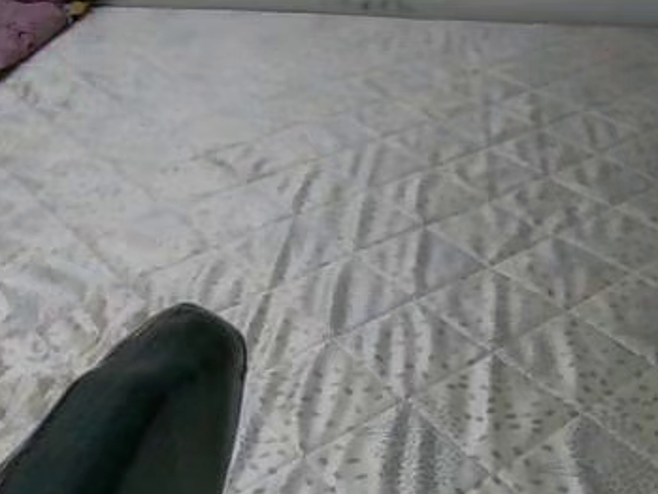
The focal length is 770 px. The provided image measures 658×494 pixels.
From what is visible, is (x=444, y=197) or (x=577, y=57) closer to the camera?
(x=444, y=197)

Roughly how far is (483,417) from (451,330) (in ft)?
0.34

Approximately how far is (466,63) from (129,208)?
55.8 centimetres

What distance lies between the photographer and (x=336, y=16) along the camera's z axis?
1.34 meters

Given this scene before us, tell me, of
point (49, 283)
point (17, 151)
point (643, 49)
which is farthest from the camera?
point (643, 49)

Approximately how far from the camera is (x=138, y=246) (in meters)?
0.80

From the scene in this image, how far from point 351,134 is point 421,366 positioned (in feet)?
1.40

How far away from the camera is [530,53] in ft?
3.87

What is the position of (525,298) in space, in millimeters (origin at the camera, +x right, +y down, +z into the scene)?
(179, 48, 690)

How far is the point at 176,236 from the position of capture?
81.0cm

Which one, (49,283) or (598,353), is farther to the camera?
(49,283)

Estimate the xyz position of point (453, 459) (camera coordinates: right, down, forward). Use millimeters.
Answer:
(90, 154, 542)

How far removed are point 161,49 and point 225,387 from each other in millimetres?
1212

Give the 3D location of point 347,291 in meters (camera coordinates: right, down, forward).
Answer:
(0.018, 0.042, 0.716)

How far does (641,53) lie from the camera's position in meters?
1.16

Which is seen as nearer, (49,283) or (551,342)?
(551,342)

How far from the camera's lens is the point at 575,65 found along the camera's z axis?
3.733 ft

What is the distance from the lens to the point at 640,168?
0.88m

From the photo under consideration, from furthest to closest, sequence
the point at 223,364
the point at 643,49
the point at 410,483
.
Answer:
the point at 643,49 → the point at 410,483 → the point at 223,364

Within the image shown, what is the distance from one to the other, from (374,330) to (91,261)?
29.9 cm

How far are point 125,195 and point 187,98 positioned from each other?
0.25 m

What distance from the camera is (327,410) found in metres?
0.59

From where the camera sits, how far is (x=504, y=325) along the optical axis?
0.66 metres
